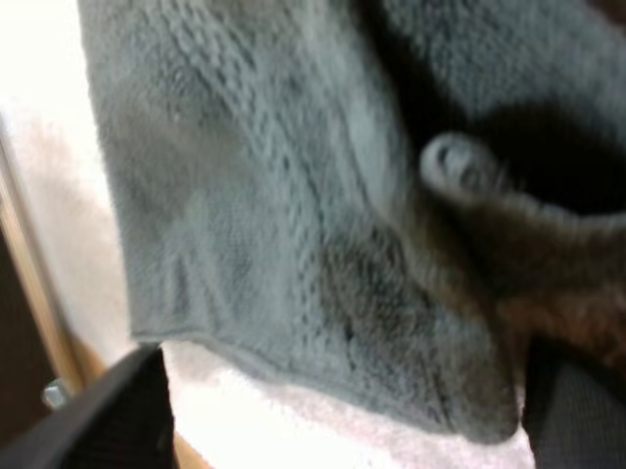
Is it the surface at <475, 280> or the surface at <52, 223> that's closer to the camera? The surface at <475, 280>
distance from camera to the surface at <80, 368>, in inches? 23.1 inches
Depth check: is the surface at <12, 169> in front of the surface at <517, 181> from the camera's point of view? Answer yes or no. No
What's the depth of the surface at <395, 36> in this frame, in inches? 4.5 inches
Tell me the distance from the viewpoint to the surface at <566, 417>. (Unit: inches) 3.8 inches
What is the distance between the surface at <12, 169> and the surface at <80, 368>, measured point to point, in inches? 7.9 inches
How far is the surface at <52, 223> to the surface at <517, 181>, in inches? 17.6 inches
